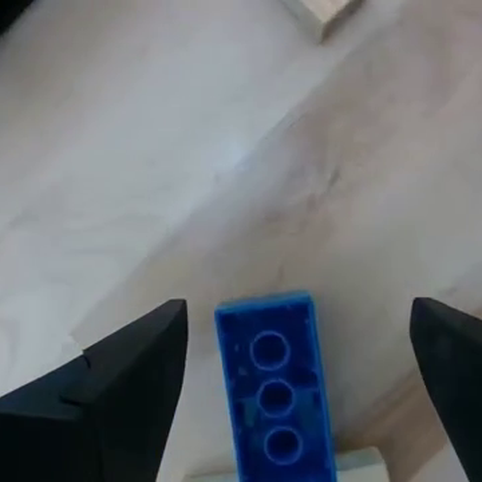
Input: How far does the arm still need to advance before the fingertips are even with the bigger blue block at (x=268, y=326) (cm)?
Output: 2.9cm
Input: Work out how much the end effector should move sideways and vertically to point at the bigger blue block. Answer in cm.
Output: 0.7cm left; 1.9cm down
